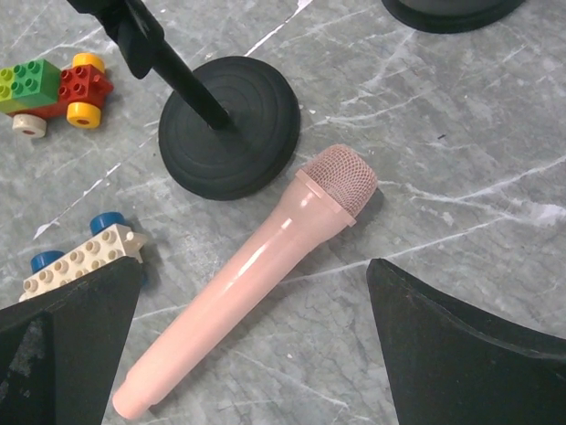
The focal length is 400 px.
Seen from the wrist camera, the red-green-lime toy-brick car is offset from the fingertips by 19 cm to the left.
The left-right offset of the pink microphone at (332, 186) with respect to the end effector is 4 cm to the right.
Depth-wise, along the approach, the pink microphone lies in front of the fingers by 8 cm.
